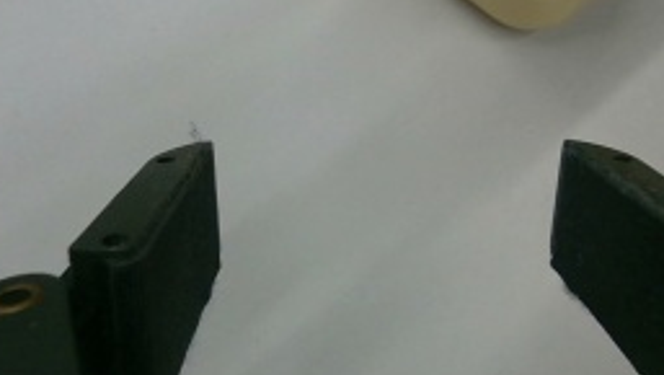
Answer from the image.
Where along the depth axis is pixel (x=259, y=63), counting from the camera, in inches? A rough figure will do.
Roughly 8 in from the viewpoint.

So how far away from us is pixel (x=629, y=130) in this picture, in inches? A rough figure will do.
Roughly 8 in from the viewpoint.

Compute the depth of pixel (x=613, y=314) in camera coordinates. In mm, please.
It's about 89 mm away.

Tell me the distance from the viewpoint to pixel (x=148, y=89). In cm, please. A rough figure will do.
Depth: 20 cm.

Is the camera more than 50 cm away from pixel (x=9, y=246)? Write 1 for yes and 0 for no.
0

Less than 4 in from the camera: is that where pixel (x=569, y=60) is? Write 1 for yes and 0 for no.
0

